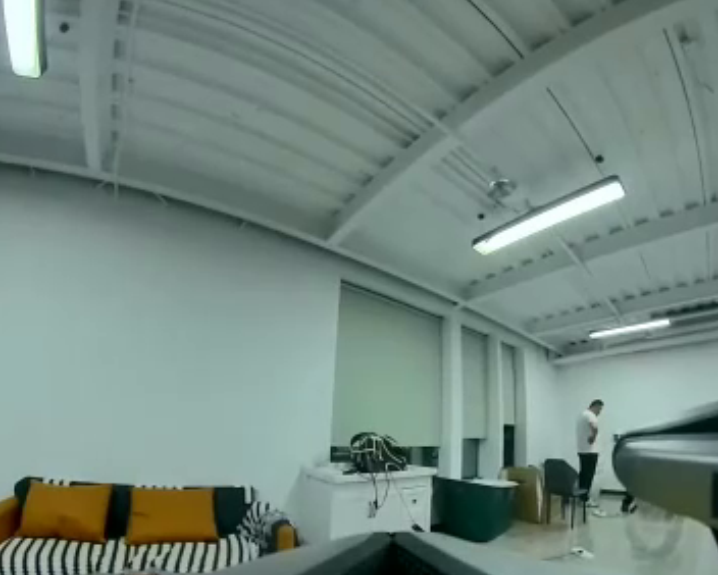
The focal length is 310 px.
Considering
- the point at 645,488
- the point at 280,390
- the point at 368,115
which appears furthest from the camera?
the point at 280,390

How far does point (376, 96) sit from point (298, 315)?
1587mm

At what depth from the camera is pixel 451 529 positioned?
2.110m

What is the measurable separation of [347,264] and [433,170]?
3.812 ft

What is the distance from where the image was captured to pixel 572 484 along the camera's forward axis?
2.291 meters

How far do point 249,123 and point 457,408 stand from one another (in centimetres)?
316.5

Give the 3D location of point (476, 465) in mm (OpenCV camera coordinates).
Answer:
(1540, 2264, 3349)

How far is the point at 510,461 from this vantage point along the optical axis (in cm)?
358.5

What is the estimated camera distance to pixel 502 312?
3.878m

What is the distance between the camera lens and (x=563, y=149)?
1.733 m

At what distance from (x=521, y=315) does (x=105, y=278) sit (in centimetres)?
446.6

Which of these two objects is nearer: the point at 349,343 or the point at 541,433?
the point at 349,343

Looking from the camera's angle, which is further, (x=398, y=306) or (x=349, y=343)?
(x=398, y=306)

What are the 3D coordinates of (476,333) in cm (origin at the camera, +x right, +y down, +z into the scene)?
(156.2, 56.6, 391.4)

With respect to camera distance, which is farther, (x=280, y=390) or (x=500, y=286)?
(x=500, y=286)

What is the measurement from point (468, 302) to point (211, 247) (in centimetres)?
265.9

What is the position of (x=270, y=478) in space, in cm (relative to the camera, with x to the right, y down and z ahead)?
(-65.4, 129.3, 183.3)

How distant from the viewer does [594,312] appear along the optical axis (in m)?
3.415

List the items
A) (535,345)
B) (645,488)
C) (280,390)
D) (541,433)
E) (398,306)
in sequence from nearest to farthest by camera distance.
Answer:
(645,488) → (280,390) → (398,306) → (541,433) → (535,345)

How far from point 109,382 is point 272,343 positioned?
1124 millimetres

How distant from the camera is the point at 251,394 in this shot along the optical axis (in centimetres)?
201.2

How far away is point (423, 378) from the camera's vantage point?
3.101 metres

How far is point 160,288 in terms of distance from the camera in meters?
1.947
